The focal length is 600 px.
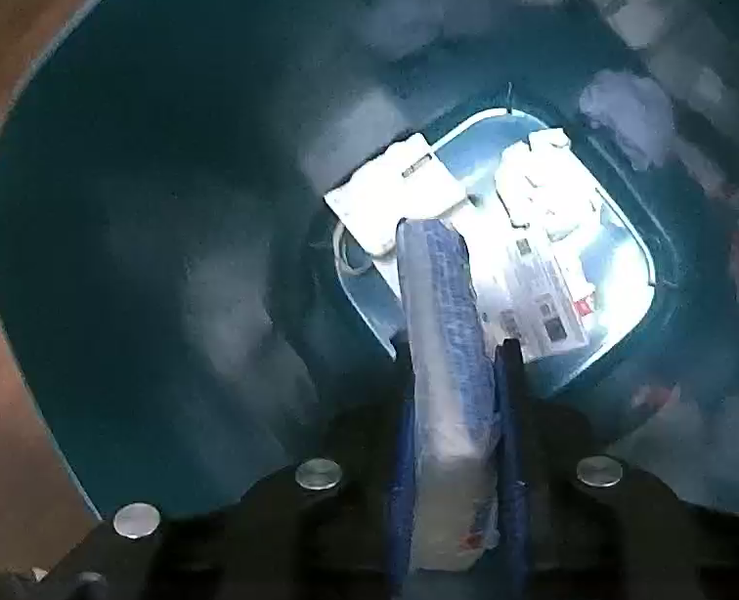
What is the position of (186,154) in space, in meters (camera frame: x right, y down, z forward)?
(-0.074, -0.055, 0.227)

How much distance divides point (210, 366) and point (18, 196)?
0.10 meters

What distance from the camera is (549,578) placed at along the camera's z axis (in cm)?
6.7

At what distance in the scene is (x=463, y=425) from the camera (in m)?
0.10

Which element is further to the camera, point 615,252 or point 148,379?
point 615,252

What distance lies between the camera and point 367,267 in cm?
40.1

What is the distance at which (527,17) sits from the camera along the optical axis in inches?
10.08

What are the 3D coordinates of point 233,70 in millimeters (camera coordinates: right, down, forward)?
(-53, -83, 209)

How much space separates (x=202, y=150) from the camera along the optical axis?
235 millimetres

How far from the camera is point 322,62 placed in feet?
0.80

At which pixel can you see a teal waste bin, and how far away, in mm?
[148,179], 213 mm

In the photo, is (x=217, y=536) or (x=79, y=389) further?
(x=79, y=389)

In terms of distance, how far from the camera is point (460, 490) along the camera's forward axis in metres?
0.10

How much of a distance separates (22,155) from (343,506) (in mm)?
143

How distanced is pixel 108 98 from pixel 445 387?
0.14 meters

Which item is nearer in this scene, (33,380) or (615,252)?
(33,380)

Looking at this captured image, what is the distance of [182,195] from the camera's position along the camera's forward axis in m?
0.24

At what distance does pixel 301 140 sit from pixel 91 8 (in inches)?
6.28
